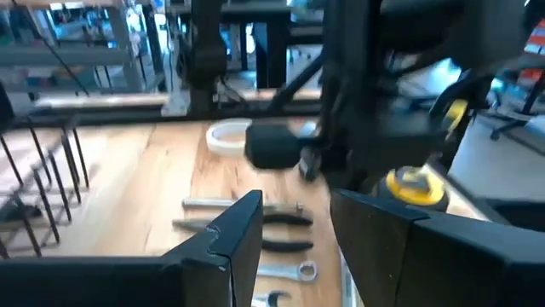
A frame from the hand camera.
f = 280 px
[request] What's the depth of point <518, 130> in this frame? Reply in plain English.
[reply] It's about 84.6 in away.
[request] Identify the one closer to the camera: the white tape roll at pixel <227, 136> or point <398, 164>. Reply in plain English.
[reply] Point <398, 164> is closest.
[request] Point <326, 111> is how far from the camera? Reply in plain English.
[reply] That's 9.2 in.
[request] Give the depth of point <377, 268> relative to the camera. Reply in plain English.
[reply] It's 2.8 in away.
[request] What distance separates point <306, 244> from the camera? Reply in plain English.
[reply] About 11.3 in from the camera.
[request] Could you tell me how far apart the white tape roll at pixel <227, 136> and point <398, 164> really are? Reply in plain English.
[reply] I'd say 13.3 in.
[request] What is the Euclidean distance between point <518, 130> and point <464, 12>? Reply in plain English.
[reply] That's roughly 106.3 in.
[request] How far apart, point to point, are point <326, 111> and point <306, 244>? Reply in plain English.
[reply] ~5.5 in
